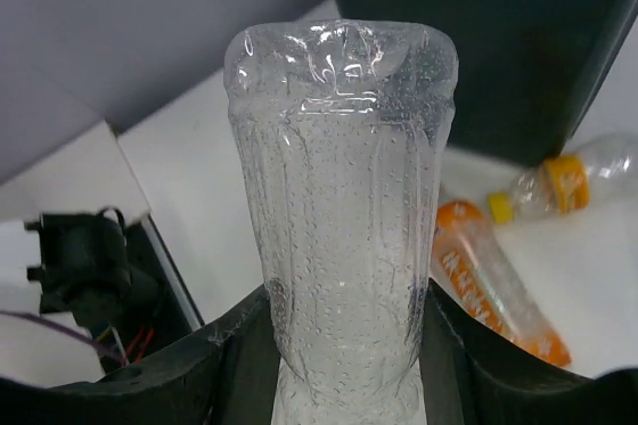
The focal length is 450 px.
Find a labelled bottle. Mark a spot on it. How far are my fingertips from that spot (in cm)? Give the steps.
Where the fingertips would meet: pixel (351, 288), depth ≈ 14.9 cm
Labelled bottle: pixel (613, 164), depth ≈ 42.3 cm
Ahead = object depth - fingertip depth = 42.3 - 14.9 = 27.4 cm
Right of the fingertips ≈ 23.9 cm
Down from the fingertips ≈ -8.1 cm
Total distance = sqrt(ahead^2 + right^2 + down^2) = sqrt(27.4^2 + 23.9^2 + (-8.1)^2) = 37.3 cm
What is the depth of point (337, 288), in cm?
12.1
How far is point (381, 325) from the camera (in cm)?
12.7
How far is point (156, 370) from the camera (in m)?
0.076
